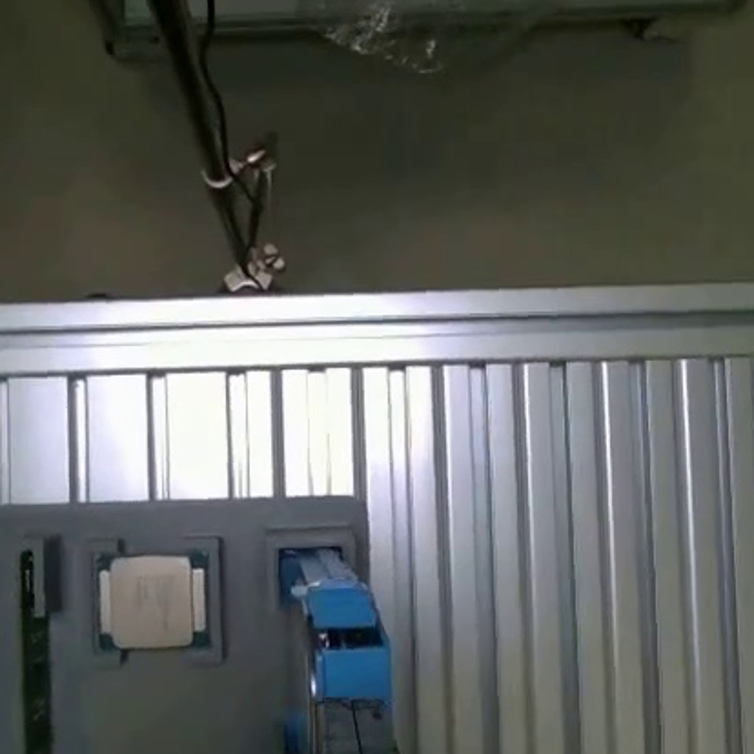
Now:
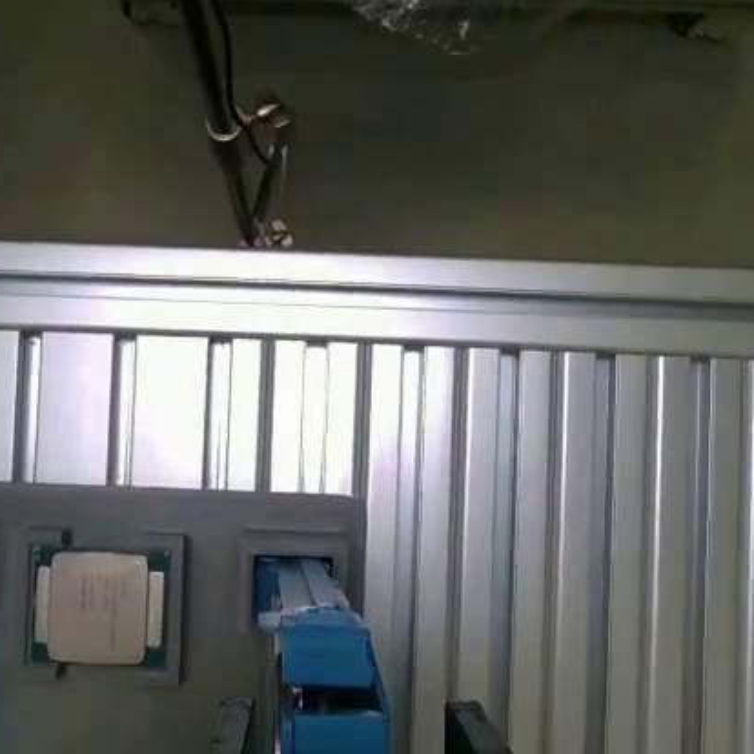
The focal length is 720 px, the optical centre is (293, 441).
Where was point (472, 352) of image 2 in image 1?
[446, 369]
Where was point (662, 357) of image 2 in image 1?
[608, 363]
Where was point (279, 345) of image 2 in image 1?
[285, 373]
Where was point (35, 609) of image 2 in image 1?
[99, 606]
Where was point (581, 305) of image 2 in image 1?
[535, 322]
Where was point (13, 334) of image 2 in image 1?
[61, 379]
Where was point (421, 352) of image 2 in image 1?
[403, 371]
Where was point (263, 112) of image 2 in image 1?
[252, 158]
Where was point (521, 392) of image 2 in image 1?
[490, 400]
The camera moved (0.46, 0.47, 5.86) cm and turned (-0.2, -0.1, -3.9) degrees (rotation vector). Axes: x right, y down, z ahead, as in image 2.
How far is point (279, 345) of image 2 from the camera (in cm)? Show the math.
Match in image 1: (285, 373)
Lens distortion: small
Corrected for the turn = (285, 373) rotated by (0.2, 0.1, 3.9) degrees = (291, 370)
Parallax in y = 370 - 345 = 25 px
Pixels from centre = 370 - 441 = -71 px
Depth = (focal length * move down - pixels from centre * move ahead) / parallax = (720 * 0.47 - (-71) * 5.86) / 25 = (338.4 - (-416.06)) / 25 = 754.46 / 25 = 30.2 cm
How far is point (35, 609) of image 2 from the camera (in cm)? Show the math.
Match in image 1: (99, 606)
Lens distortion: small
Corrected for the turn = (99, 606) rotated by (0.2, 0.1, 3.9) degrees = (90, 590)
Parallax in x = 90 - 35 = 55 px
Pixels from centre = 90 - 293 = -203 px
Depth = (focal length * move right - pixels from centre * move ahead) / parallax = (720 * 0.46 - (-203) * 5.86) / 55 = (331.2 - (-1189.58)) / 55 = 1520.78 / 55 = 27.7 cm
